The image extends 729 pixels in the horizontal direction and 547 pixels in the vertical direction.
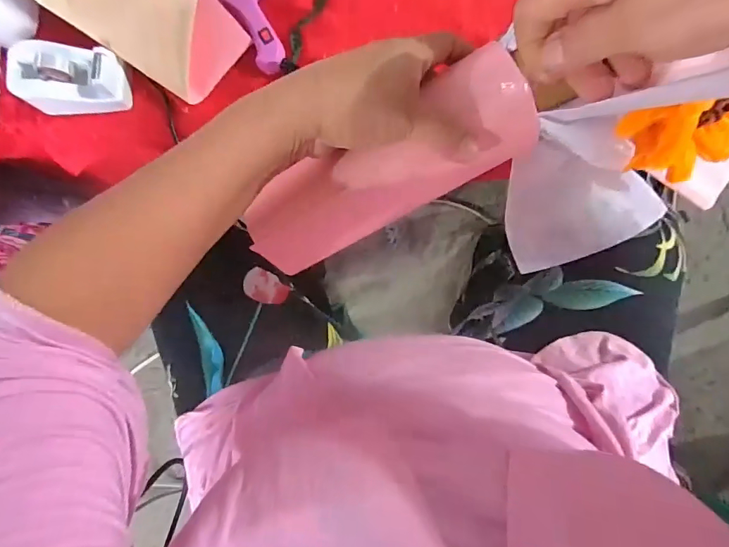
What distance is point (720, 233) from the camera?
919 mm

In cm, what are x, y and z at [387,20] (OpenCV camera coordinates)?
(2.0, -24.6, 43.1)

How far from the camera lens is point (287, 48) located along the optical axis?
16.36 inches

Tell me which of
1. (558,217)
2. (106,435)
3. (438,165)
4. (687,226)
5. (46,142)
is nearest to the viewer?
(106,435)

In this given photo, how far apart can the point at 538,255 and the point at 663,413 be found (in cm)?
19.6

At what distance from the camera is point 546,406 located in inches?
13.33

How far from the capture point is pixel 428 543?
0.639 ft

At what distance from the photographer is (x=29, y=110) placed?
0.406 metres

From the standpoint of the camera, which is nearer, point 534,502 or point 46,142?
point 534,502

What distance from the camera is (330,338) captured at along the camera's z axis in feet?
1.489

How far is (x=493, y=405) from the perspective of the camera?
0.310 m

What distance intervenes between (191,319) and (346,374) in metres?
0.167

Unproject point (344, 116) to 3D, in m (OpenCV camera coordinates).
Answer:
(-0.011, -0.081, 0.227)

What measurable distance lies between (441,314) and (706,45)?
794 millimetres

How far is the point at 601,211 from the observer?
0.301 metres

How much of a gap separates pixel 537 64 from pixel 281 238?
0.178 metres

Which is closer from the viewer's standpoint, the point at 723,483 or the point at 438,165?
the point at 438,165

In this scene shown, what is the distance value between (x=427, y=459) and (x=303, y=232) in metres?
0.163

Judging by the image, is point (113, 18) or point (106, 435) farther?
point (113, 18)

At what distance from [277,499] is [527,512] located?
0.372 feet

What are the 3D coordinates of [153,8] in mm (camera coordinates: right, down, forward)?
(-185, -232, 369)

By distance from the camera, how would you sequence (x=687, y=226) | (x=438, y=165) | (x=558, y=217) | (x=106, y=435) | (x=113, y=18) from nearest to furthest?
(x=106, y=435) → (x=438, y=165) → (x=558, y=217) → (x=113, y=18) → (x=687, y=226)

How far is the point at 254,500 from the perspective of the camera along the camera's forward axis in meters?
0.205
